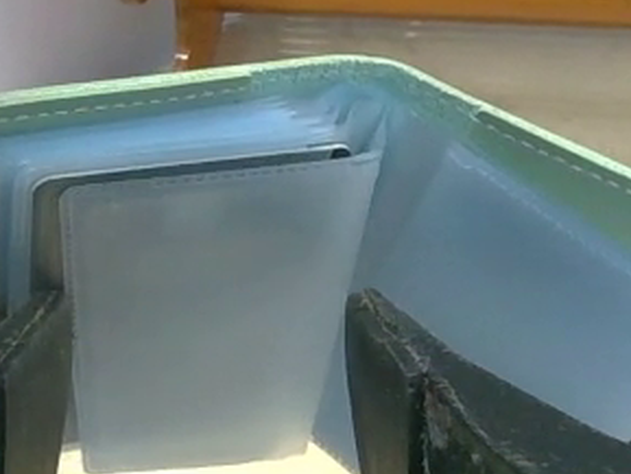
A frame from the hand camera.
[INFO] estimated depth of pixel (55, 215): 5.2 inches
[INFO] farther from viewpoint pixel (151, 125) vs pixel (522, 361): pixel (522, 361)
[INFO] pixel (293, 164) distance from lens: 5.4 inches
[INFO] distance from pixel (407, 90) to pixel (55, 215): 2.4 inches
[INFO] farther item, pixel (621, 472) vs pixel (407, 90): pixel (407, 90)
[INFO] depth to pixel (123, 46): 24.4 inches
